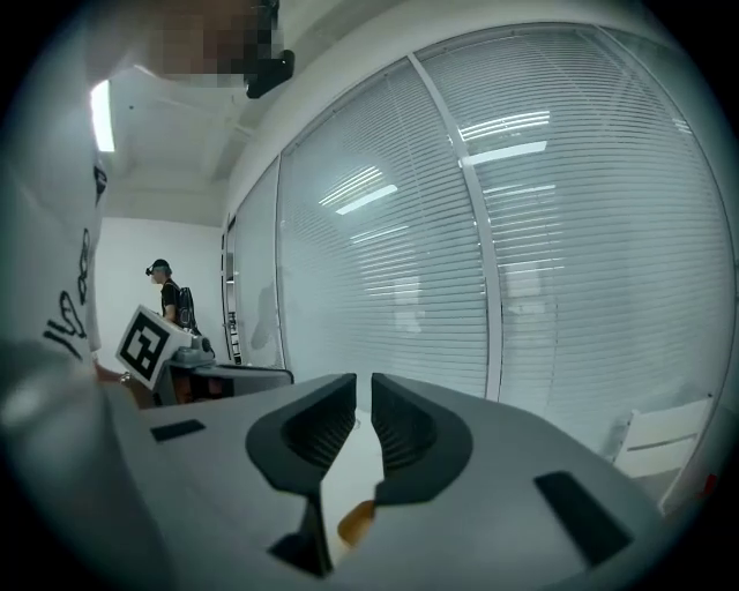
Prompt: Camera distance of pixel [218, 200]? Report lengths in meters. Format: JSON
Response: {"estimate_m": 2.239}

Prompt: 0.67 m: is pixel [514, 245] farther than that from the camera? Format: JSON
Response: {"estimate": false}

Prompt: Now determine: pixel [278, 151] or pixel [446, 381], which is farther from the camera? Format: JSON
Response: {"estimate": "pixel [278, 151]"}

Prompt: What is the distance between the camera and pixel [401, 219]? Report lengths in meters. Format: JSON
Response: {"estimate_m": 0.543}

